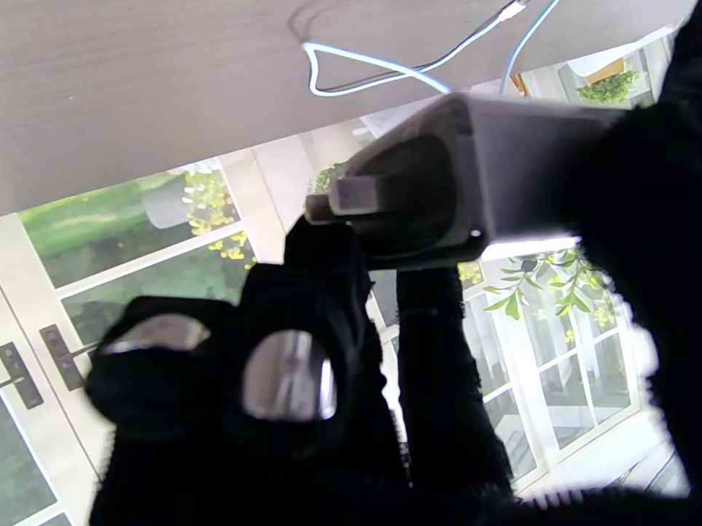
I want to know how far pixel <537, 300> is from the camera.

The depth of pixel <537, 300> is 707mm.

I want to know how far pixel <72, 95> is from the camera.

The depth of pixel <72, 95> is 197mm.

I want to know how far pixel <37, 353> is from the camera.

The depth of pixel <37, 353> is 408mm.

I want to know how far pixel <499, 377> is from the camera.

The depth of pixel <499, 377> is 698mm.

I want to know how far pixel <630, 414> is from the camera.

The depth of pixel <630, 414> is 845mm.

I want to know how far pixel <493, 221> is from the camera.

The depth of pixel <493, 221> is 72mm.

